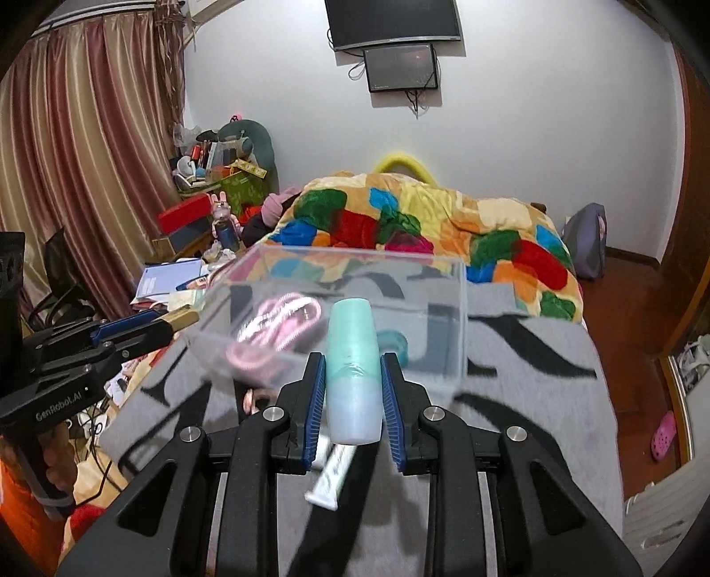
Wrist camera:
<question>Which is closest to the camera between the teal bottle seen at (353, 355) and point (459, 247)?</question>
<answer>teal bottle seen at (353, 355)</answer>
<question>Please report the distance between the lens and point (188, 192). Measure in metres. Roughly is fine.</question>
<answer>1.59</answer>
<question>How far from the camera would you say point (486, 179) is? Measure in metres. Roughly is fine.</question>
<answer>1.41</answer>
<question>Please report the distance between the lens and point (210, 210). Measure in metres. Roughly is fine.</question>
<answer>1.14</answer>
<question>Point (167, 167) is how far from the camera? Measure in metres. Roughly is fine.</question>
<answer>1.49</answer>
